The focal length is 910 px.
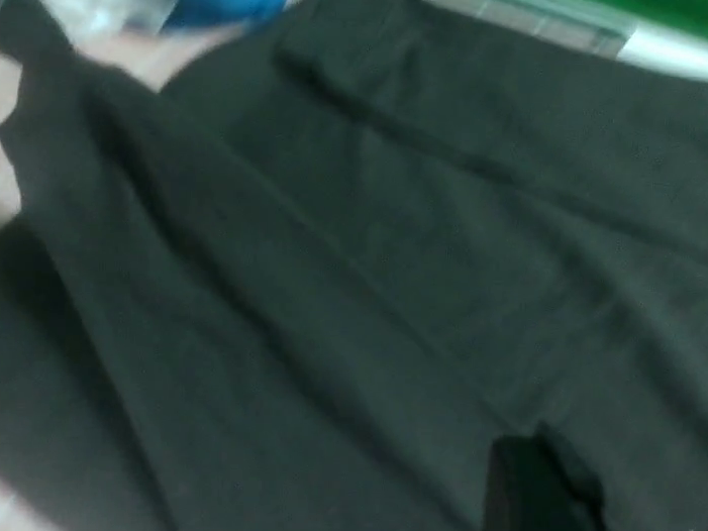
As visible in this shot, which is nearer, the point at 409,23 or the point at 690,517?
the point at 690,517

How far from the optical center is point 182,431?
48.3 cm

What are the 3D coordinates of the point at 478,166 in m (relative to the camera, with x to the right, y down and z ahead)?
(0.081, -0.066, 0.609)

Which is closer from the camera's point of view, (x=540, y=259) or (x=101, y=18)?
(x=540, y=259)

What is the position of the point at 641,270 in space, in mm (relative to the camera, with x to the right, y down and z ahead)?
(168, 3, 551)

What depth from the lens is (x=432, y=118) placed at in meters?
0.638

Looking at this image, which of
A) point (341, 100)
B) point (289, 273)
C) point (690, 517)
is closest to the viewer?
point (690, 517)

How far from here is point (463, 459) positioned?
0.471 m

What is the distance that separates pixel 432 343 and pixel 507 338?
0.042 metres

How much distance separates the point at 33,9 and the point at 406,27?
0.332 metres

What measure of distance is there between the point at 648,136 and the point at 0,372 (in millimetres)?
438

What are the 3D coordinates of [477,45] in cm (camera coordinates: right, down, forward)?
(9.2, -16.5, 69.5)

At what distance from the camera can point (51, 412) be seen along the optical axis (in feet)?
1.621

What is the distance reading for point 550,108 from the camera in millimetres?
647

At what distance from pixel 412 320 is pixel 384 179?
0.386ft

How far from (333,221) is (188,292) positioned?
104 millimetres

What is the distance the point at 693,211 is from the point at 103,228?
1.207 ft

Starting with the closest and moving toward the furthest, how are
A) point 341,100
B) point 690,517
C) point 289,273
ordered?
point 690,517 → point 289,273 → point 341,100

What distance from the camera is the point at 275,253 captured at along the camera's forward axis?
565mm

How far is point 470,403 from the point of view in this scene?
19.39 inches

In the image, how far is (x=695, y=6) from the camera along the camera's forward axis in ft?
2.238

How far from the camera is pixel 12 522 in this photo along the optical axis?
0.453 meters

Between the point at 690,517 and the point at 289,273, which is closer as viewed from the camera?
the point at 690,517
